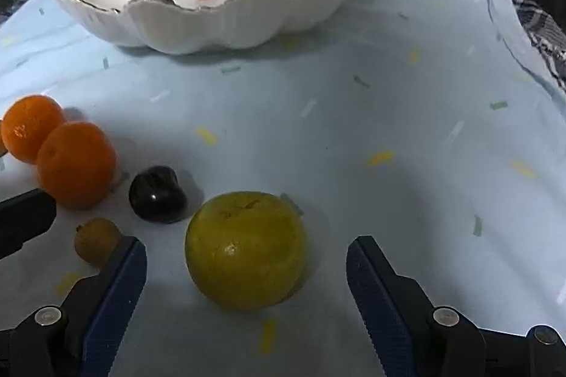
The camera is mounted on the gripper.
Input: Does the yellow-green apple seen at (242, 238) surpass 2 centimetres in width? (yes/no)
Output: Yes
